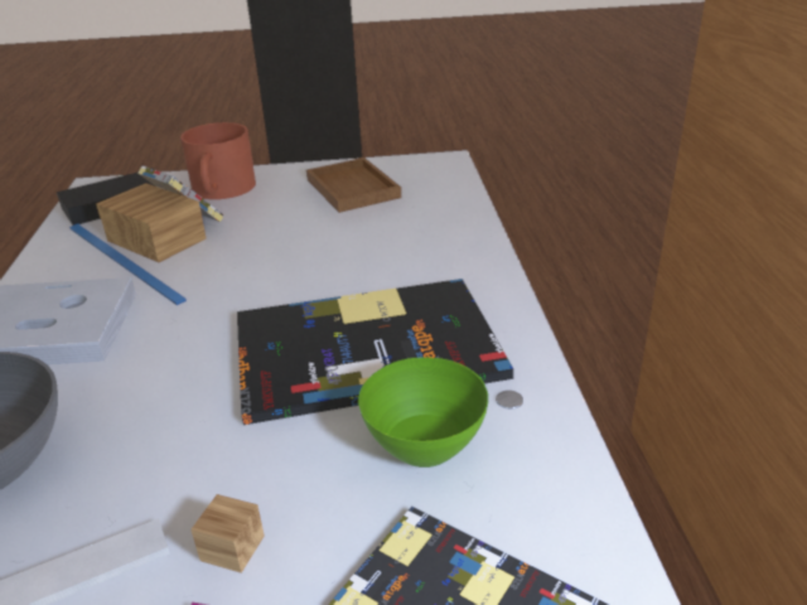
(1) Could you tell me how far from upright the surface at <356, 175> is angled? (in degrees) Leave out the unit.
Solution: 90
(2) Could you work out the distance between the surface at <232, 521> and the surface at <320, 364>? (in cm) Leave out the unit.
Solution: 19.3
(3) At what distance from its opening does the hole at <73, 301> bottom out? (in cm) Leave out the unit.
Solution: 1.0
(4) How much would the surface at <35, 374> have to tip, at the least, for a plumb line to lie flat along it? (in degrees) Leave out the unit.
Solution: 16
